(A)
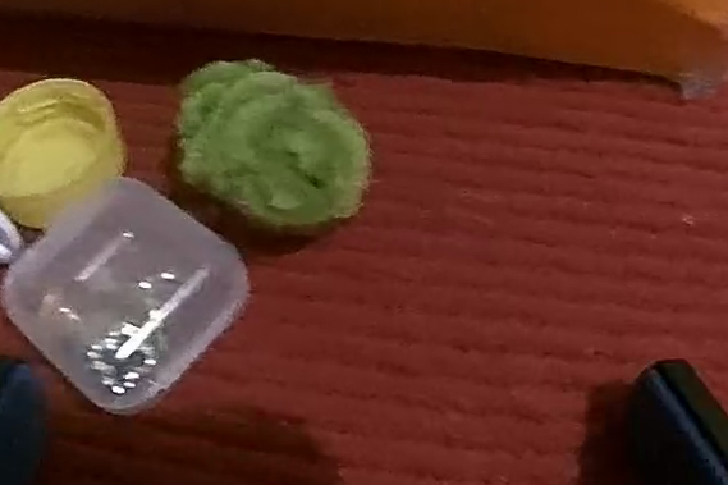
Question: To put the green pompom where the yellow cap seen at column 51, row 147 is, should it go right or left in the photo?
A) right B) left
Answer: B

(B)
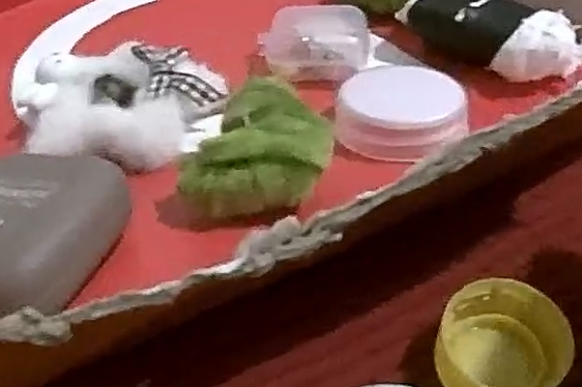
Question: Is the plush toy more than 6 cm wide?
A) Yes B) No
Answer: B

